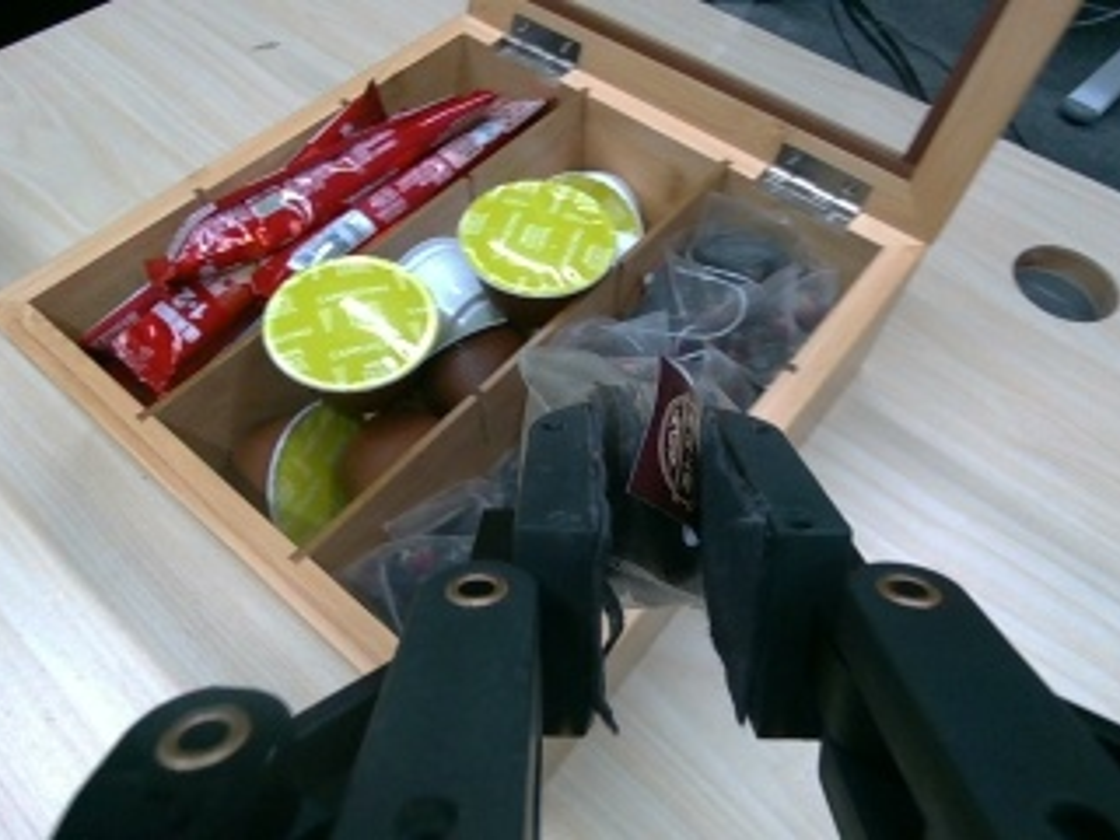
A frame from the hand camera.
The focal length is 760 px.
**What does one of the yellow-lidded capsules measure across? Give it in inches. Leave out the unit.**
2.1

